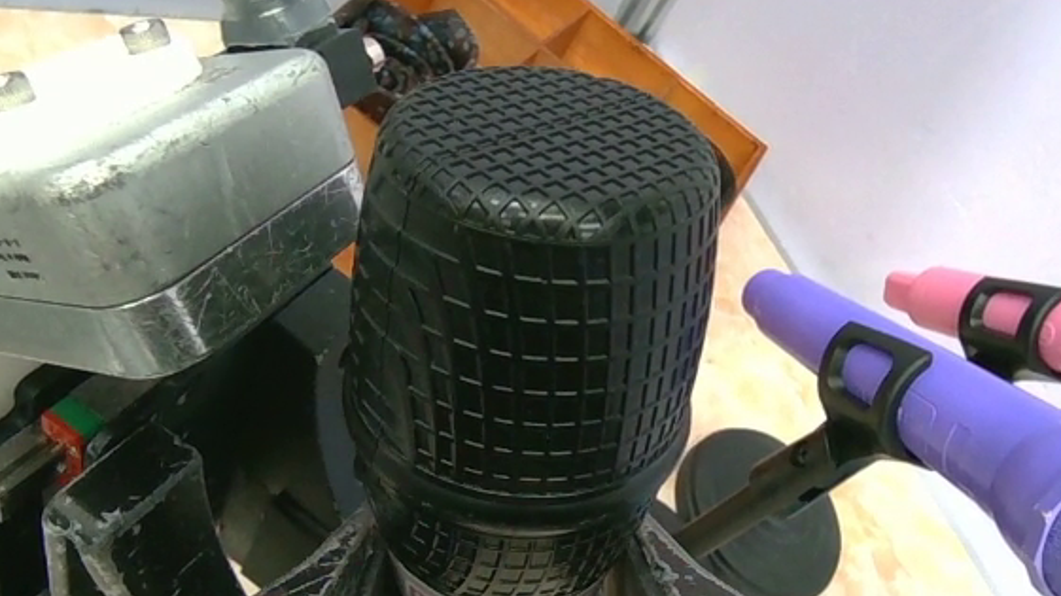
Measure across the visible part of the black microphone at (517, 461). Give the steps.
Real size ≈ 3.8 cm
Opposite edges: (357, 444), (665, 477)
Size in pixels = √((665 - 357)² + (477 - 444)²) = 310 px
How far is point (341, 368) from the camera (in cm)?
15.7
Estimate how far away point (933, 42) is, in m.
0.556
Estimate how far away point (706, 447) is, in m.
0.490
